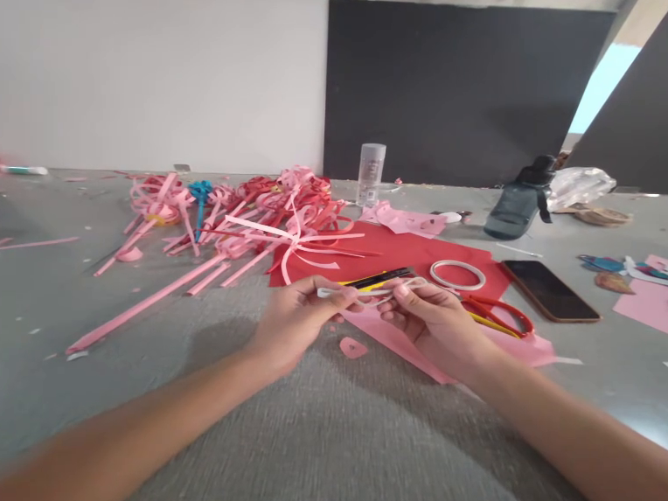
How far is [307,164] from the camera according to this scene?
2.976 ft

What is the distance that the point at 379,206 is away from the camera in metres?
0.722

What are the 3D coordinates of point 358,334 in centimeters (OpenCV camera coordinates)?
(3.4, 14.4, 36.5)

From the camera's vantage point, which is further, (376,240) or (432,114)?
(432,114)

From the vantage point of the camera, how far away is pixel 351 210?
731mm

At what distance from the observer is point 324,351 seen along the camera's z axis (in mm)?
344

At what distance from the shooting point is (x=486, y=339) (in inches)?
10.13

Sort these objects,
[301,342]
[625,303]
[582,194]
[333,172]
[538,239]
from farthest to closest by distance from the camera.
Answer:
1. [333,172]
2. [582,194]
3. [538,239]
4. [625,303]
5. [301,342]

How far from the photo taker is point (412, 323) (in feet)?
1.035

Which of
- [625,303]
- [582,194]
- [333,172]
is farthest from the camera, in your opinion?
[333,172]

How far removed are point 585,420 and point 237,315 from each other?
1.264 ft

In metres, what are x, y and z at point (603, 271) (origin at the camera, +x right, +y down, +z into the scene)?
(0.519, 0.053, 0.502)

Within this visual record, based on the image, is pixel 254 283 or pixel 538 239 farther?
pixel 538 239

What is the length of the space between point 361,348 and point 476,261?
31.4 centimetres

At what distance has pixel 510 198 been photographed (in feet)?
1.752

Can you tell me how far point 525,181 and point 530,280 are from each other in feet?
0.836

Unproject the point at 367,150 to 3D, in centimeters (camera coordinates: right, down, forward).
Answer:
(8.0, -30.9, 62.3)

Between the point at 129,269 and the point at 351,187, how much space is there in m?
0.621

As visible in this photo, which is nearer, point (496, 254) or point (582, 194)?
point (496, 254)

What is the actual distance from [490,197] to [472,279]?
0.513 m

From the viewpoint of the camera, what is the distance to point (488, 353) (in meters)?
0.251

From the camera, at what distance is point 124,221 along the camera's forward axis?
65.2 centimetres

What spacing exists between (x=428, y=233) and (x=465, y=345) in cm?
40.2
